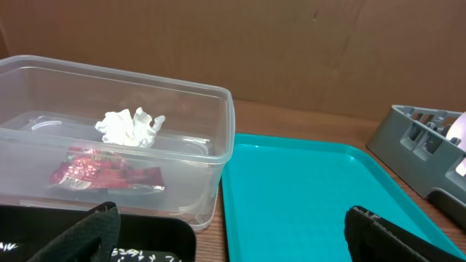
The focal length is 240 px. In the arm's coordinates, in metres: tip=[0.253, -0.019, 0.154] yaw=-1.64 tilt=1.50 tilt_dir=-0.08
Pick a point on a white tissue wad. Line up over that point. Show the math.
White tissue wad: pixel (129, 132)
Spot straight below the gripper: below the picture
Offset right in the picture ≈ -0.123 m
Offset up in the picture ≈ 0.215 m
Picture right, in the arm's axes = (cos(yaw), sin(yaw)) = (cos(-1.64), sin(-1.64)) = (-0.069, -0.998)
Picture up, in the arm's axes = (-sin(yaw), cos(yaw)) = (0.998, -0.069)
Move = offset right × picture right + offset up × picture up = -0.123 × (-0.069, -0.998) + 0.215 × (0.998, -0.069) = (0.223, 0.108) m
New position = tip + move = (0.253, -0.019) + (0.223, 0.108) = (0.476, 0.089) m
Distance to move = √(0.223² + 0.108²) = 0.248 m
Already lined up (within 0.02 m)? 0.248 ≥ 0.02, so no
